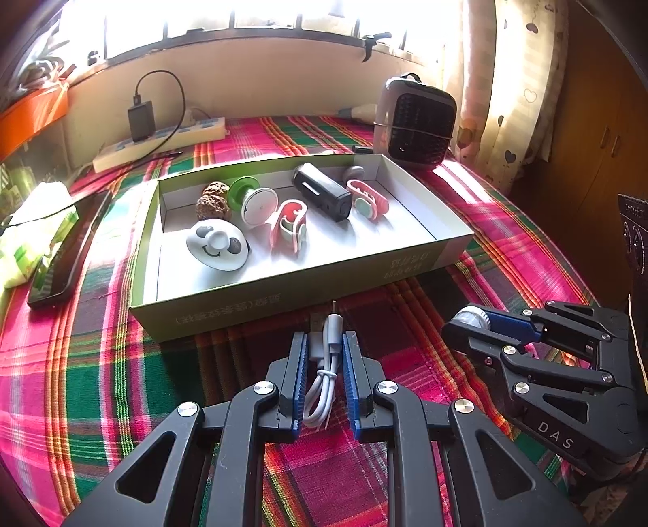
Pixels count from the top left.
**If I want to set a napkin beside the black rectangular block near (x=323, y=191) on the side away from the white panda-faced round gadget, which side of the black rectangular block near (x=323, y=191) is that in the image, left or right?**
right

**Moving the white panda-faced round gadget the greatest distance sideways to touch a side border, which border, right or left, would it touch?**
right

